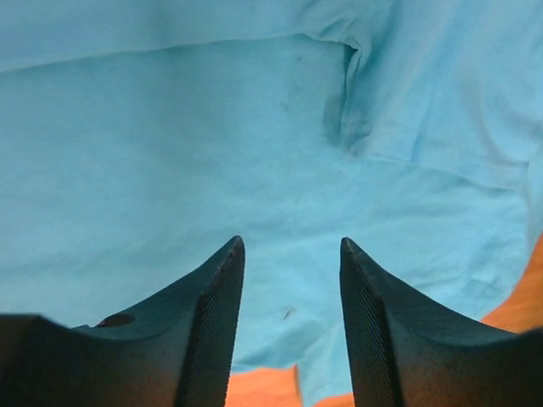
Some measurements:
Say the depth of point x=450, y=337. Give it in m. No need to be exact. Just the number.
0.06

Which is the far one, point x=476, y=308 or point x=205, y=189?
point x=476, y=308

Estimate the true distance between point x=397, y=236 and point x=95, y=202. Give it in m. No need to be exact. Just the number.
0.20

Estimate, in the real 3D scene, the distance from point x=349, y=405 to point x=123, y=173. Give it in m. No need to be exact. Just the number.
0.30

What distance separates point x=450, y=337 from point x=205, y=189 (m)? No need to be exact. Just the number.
0.17

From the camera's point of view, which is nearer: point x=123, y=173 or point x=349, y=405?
point x=123, y=173

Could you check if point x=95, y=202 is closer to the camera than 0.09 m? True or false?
False

